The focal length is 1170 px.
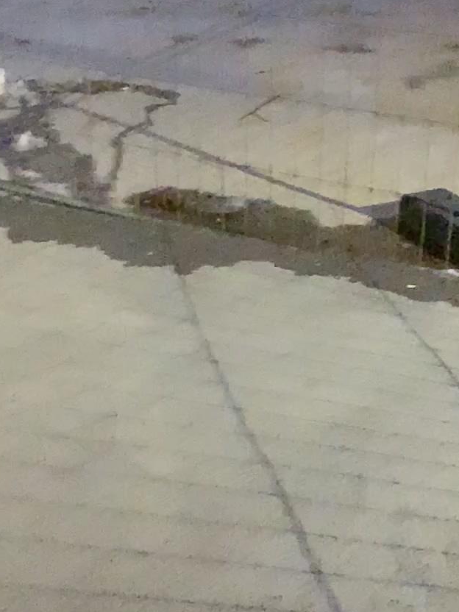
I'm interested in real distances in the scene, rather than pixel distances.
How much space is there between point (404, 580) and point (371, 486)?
1.28ft

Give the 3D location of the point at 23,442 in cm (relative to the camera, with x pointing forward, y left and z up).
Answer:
(304, 53, -35)

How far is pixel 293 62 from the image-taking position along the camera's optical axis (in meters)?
4.26

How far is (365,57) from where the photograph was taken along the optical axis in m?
4.11

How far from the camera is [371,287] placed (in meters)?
4.00

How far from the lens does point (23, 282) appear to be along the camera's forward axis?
13.7 feet

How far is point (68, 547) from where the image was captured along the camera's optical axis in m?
2.56

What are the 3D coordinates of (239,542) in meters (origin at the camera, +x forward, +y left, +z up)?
(2.55, -0.02, -0.52)

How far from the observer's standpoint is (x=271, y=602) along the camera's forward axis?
2.34 meters

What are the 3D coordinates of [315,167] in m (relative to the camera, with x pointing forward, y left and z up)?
(4.35, -0.32, 0.52)

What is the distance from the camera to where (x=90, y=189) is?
4995 mm

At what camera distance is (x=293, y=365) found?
3423 mm

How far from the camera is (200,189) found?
470cm
